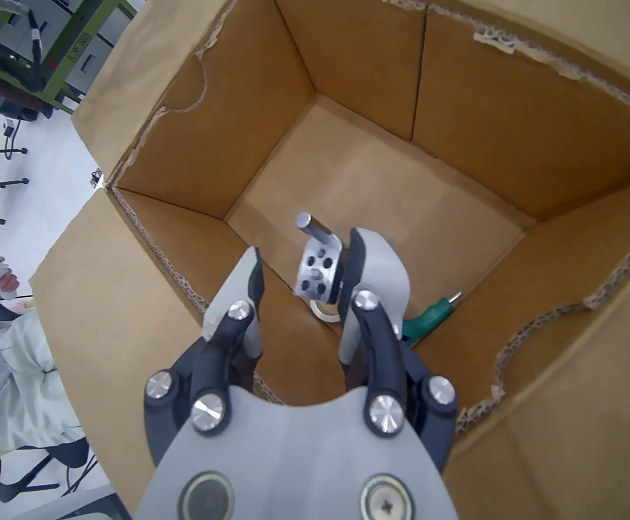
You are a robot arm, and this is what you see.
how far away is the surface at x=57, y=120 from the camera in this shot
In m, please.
1.707
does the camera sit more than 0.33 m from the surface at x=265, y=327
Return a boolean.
False
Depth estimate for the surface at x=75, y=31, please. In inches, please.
37.6
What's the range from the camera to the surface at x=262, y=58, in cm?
22.1
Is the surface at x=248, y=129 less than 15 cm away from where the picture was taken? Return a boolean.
False
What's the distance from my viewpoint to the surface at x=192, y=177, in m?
0.256
